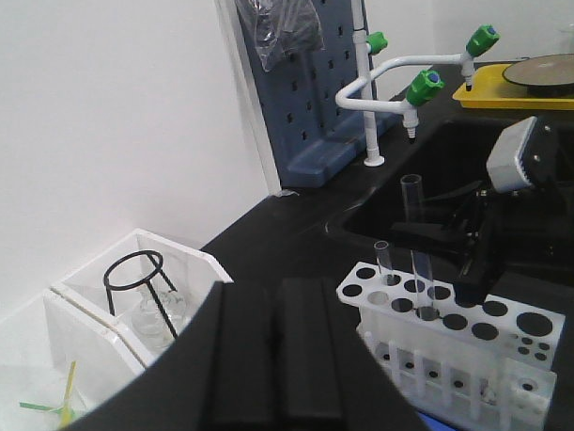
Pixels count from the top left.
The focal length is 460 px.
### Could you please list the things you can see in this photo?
I can see a black robotic hand, a white rack with round holes, grey tubes, a white pipe fixture with green ends, a blue panel, a yellow object, a clear glass vessel with a black ring near it, and white box-like surfaces.

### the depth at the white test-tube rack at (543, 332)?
454 mm

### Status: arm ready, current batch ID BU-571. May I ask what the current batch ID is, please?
BU-571

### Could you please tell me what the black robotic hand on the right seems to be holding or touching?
It seems to be holding a grey, tube-like object.

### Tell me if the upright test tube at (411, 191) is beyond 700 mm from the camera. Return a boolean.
False

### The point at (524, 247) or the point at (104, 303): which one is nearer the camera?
The point at (524, 247)

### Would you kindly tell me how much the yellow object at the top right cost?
I'm sorry, but I can't tell its price from a photo.

